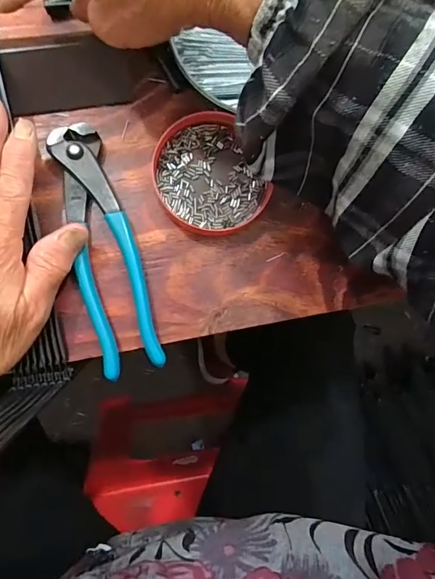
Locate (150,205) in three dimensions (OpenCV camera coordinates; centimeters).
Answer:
(-4.6, -5.7, 28.6)

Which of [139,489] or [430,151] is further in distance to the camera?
[139,489]

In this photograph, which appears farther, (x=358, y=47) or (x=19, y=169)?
(x=19, y=169)

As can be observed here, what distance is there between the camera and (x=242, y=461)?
1.655ft

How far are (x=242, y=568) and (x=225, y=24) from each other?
0.969ft

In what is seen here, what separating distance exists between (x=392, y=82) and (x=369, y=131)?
0.072 ft

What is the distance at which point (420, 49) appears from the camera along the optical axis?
0.170 metres

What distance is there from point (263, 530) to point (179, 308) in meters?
0.151

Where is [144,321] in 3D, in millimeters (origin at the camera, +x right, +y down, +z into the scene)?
(-46, 21, 269)

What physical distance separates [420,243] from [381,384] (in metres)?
0.978

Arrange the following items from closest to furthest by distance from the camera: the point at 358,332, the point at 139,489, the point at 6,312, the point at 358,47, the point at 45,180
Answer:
the point at 358,47 → the point at 6,312 → the point at 45,180 → the point at 139,489 → the point at 358,332

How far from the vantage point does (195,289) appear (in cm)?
28.6

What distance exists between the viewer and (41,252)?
9.73 inches

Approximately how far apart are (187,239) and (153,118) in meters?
0.089

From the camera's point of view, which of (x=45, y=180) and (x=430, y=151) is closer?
(x=430, y=151)

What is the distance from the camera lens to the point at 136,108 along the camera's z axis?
29.4cm

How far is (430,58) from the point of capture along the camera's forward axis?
169mm

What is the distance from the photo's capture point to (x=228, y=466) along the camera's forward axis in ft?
1.677

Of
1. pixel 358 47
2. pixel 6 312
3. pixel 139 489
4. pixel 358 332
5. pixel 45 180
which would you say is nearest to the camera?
pixel 358 47

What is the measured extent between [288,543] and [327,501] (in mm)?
237

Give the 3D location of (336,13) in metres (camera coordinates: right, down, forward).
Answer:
(0.046, -0.108, 0.165)

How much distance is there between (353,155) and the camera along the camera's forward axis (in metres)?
0.206

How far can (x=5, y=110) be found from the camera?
0.831ft
